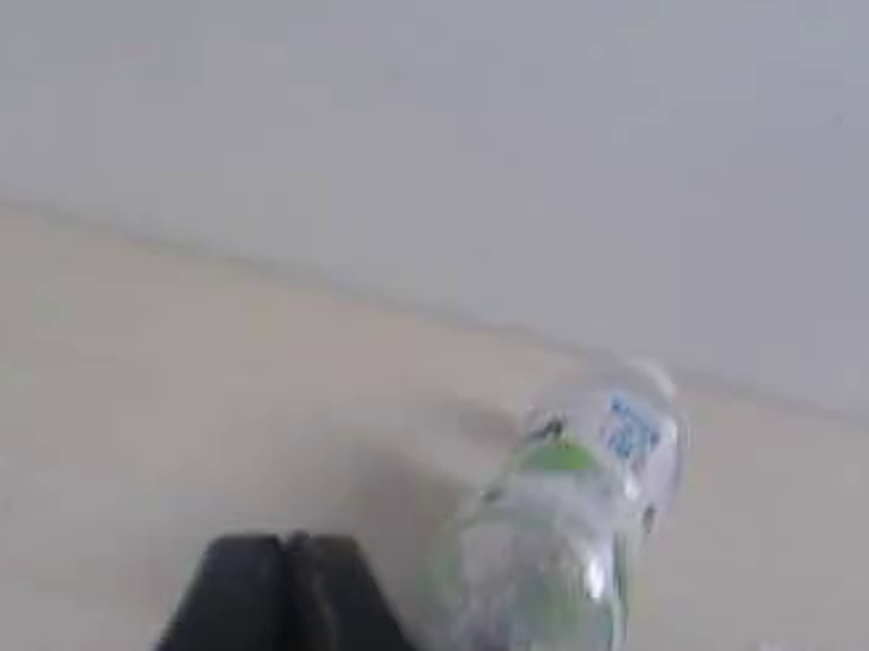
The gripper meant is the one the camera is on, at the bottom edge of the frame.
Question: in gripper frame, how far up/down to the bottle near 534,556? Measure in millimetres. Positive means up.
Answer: -164

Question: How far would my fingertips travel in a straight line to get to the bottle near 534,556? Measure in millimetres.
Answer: 327

